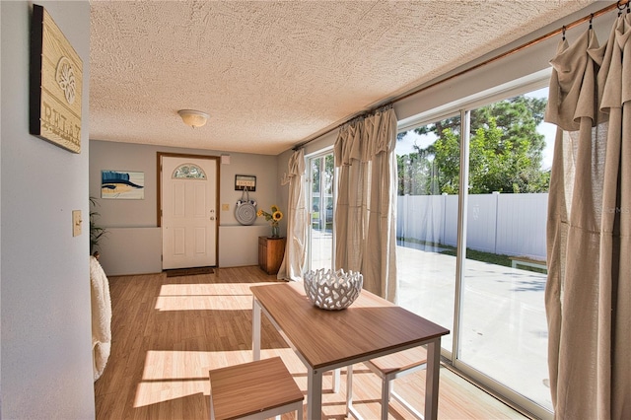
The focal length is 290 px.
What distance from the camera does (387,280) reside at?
8.23ft

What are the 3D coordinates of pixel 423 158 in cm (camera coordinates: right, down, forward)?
(93, -45, 252)

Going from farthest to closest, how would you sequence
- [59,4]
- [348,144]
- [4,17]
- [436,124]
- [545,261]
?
[348,144]
[436,124]
[545,261]
[59,4]
[4,17]

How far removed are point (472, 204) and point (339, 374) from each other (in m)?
1.52

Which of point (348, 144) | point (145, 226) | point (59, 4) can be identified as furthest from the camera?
point (145, 226)

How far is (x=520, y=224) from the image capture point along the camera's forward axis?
71.5 inches

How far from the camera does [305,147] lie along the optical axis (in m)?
4.64

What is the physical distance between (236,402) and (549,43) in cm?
226

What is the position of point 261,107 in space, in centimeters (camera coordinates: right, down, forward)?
(-54, -102, 293)

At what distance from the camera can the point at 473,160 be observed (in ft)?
6.88

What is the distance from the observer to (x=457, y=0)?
4.39 feet

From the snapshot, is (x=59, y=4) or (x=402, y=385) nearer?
(x=59, y=4)

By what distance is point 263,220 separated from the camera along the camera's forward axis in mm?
5984

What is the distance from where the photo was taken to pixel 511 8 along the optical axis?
140 cm

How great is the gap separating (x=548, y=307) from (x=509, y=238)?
1.77ft

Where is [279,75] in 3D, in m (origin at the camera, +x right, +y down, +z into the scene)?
(-0.26, -0.99, 2.15)

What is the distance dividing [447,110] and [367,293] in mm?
1566

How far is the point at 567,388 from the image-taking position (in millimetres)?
1306

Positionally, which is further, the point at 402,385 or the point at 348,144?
the point at 348,144

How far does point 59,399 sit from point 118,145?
15.7ft

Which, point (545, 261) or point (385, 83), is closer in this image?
point (545, 261)

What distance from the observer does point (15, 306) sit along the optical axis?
0.79m

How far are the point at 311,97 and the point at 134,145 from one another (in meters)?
3.83
